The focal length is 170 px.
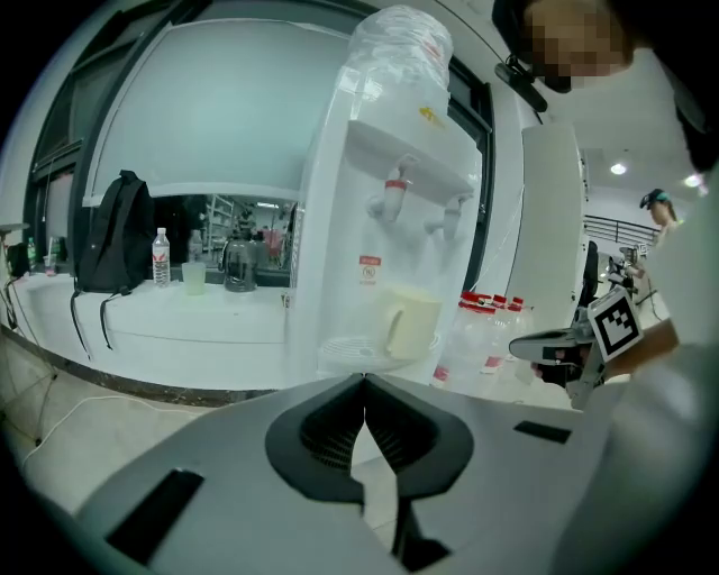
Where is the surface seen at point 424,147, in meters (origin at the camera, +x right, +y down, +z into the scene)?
(0.085, -0.191, 0.184)

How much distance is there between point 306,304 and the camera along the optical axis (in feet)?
0.61

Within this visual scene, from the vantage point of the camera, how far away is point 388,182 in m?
0.17

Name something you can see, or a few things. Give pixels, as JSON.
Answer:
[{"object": "water dispenser", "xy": [388, 226]}]

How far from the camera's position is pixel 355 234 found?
0.716 feet

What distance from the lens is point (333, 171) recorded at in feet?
0.52

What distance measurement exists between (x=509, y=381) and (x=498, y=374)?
0.806 feet

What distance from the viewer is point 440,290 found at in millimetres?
304

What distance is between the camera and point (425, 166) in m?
0.20

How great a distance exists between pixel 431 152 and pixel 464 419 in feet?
0.94

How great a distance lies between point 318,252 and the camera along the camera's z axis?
0.18m

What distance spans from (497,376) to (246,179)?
148.5cm

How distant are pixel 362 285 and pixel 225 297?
48.7 centimetres

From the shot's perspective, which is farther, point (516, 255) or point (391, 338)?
point (516, 255)

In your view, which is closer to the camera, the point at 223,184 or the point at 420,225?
the point at 420,225

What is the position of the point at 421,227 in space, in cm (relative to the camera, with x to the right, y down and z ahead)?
(9.8, -9.9, 25.9)

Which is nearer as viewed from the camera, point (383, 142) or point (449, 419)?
point (449, 419)

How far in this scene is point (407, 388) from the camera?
86 mm
